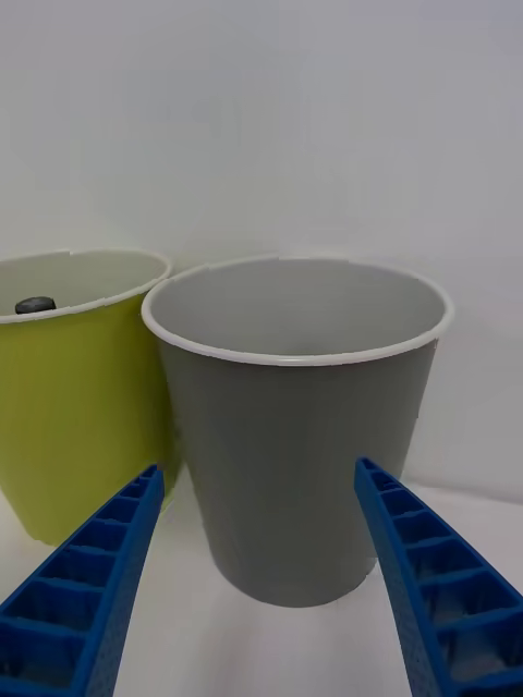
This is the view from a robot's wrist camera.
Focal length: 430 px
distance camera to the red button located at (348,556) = red button not found
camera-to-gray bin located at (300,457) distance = 0.248 m
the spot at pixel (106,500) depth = 0.364 m
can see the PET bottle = no
